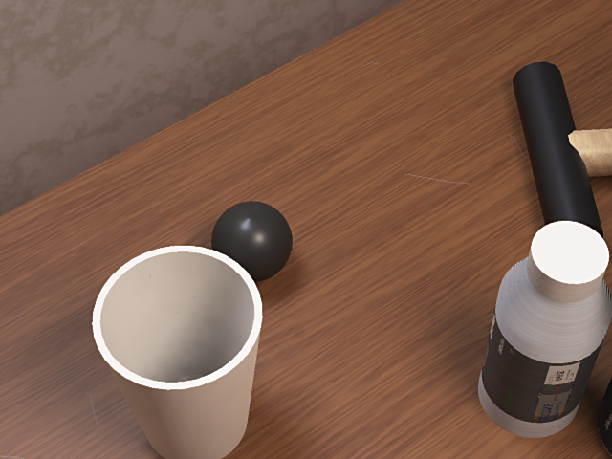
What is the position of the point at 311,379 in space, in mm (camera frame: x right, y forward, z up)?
(2, 558, -70)

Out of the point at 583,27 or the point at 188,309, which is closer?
the point at 188,309

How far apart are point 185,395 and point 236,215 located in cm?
12.9

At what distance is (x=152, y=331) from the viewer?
52.2cm

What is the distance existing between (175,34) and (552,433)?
1.939ft

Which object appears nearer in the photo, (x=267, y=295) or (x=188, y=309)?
(x=188, y=309)

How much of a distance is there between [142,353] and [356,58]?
24.2 cm

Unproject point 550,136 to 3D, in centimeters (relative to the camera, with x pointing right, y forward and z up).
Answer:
(12.6, 61.3, 4.8)

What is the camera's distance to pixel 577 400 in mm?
523

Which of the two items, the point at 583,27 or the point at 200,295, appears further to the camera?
the point at 583,27

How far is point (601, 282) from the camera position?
1.528ft

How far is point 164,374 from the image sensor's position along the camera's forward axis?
0.547 meters

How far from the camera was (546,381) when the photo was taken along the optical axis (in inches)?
19.57

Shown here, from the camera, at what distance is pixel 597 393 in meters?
0.553

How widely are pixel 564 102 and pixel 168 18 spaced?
0.464 meters

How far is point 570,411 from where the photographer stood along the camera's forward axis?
0.529m

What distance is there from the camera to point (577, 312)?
46.8 centimetres
